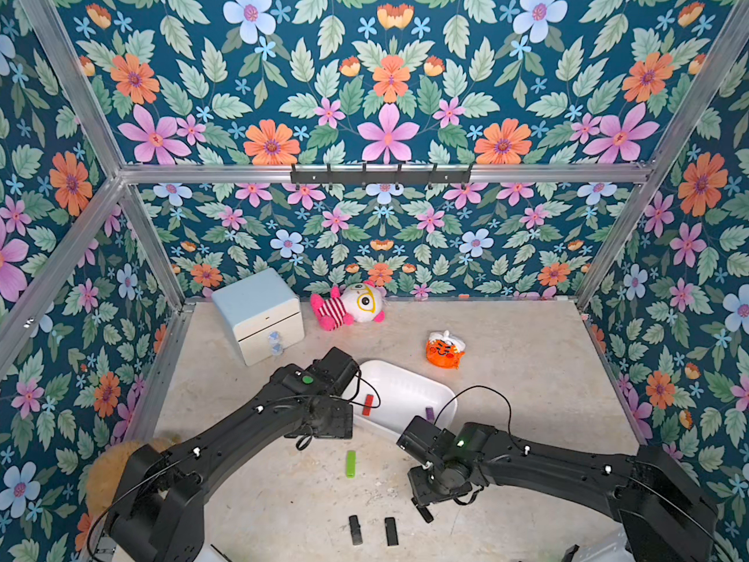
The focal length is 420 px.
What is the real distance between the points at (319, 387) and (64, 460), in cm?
58.3
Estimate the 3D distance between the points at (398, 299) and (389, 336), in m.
0.16
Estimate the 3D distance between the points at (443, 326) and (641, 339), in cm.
47.3
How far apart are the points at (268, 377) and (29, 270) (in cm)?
52.2
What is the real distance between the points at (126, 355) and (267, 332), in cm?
34.6
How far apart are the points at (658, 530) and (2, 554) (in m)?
0.92
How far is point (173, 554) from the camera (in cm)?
44.0
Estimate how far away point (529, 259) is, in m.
1.16
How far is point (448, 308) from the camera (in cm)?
123.0
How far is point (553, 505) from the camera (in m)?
0.87
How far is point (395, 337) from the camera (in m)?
1.15
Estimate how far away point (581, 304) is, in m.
1.25
